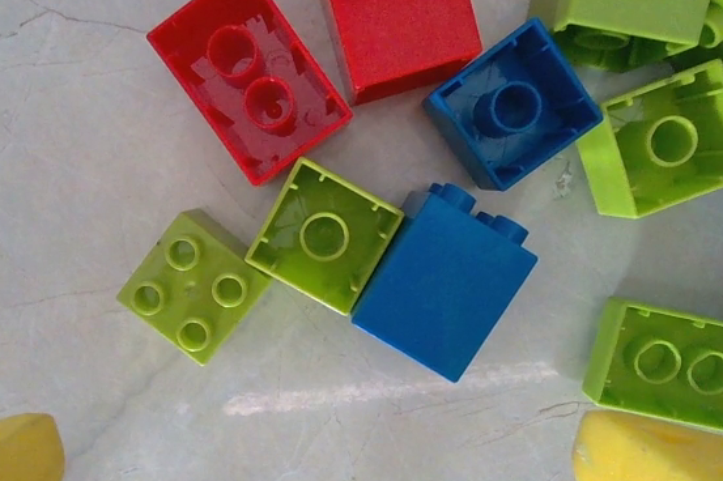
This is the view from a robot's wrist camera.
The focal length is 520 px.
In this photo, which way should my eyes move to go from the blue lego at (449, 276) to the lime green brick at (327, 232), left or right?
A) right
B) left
B
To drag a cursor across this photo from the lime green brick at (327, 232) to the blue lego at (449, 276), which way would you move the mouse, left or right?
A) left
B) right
B
